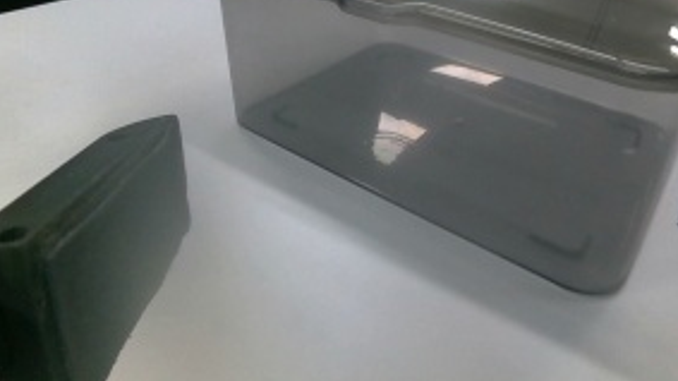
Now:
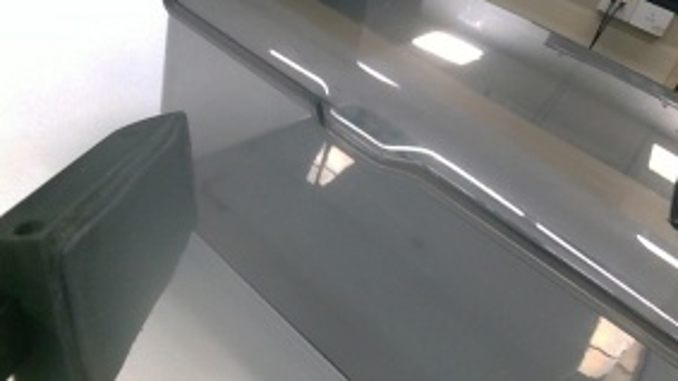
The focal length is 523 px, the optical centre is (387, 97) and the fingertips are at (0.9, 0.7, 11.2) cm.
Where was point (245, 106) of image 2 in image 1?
[304, 36]
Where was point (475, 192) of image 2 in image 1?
[470, 22]
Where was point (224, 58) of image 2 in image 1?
out of view
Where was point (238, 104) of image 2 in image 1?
[296, 34]
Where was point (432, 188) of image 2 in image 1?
[434, 26]
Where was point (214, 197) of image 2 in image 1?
[285, 121]
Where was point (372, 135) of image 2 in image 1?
[380, 1]
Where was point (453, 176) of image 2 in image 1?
[450, 15]
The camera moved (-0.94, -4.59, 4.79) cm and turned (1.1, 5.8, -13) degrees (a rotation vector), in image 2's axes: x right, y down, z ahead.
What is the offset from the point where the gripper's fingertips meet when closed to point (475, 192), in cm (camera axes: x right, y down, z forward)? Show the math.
Match in image 1: (470, 22)
Lens distortion: small
Without the rotation = (470, 22) rotated by (-1.1, -5.8, 13) degrees = (430, 47)
Disparity in y = 47 - 192 = -145 px
Pixels from centre = 47 - 97 = -50 px
Depth = (focal length * move down - pixels from centre * move ahead) / disparity = (523 * (-4.59) - (-50) * 4.79) / (-145) = (-2400.57 - (-239.5)) / (-145) = -2161.07 / (-145) = 14.9 cm
Right of the camera = (x - centre x) * depth / focal length = (475 - 387) * 14.9 / 523 = 2.5 cm
Down from the camera = (y - centre y) * depth / focal length = (192 - 97) * 14.9 / 523 = 2.7 cm
From the fingertips = (right, down, depth) - fingertips = (2.5, 2.7, 14.9) - (0.9, 0.7, 11.2) = (1.6, 2.0, 3.7) cm
Would closing now pinch that exact spot? no
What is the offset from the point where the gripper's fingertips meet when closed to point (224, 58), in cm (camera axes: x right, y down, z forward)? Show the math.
Match in image 1: out of view, so can't triangulate
Depth by eye ≈ 18.9 cm
Right of the camera = (x - centre x) * depth / focal length = (224 - 387) * 18.9 / 523 = -5.9 cm
Down from the camera = (y - centre y) * depth / focal length = (58 - 97) * 18.9 / 523 = -1.4 cm
From the fingertips = (right, down, depth) - fingertips = (-5.9, -1.4, 18.9) - (0.9, 0.7, 11.2) = (-6.8, -2.1, 7.7) cm
Would closing now pinch that exact spot? no
